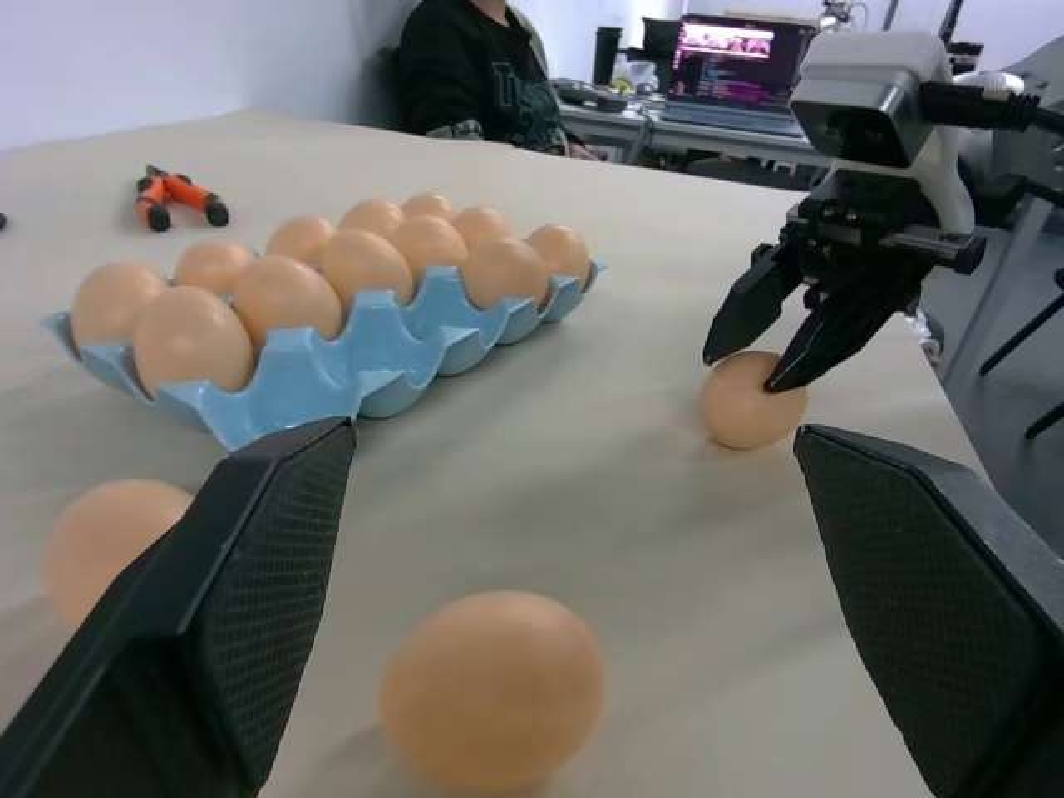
Query: How far into the scene is the light blue egg carton near (371, 373), counting from the camera?
1) 151 millimeters
2) 431 millimeters
3) 729 millimeters
4) 255 millimeters
Result: 4) 255 millimeters
Query: Is the tan egg near (492, 690)'s width under 100 millimeters?
1) Yes
2) No
Result: 1) Yes
Query: Along the viewing direction, how far away is the tan egg near (492, 690)?
1) 134 millimeters
2) 90 millimeters
Result: 1) 134 millimeters
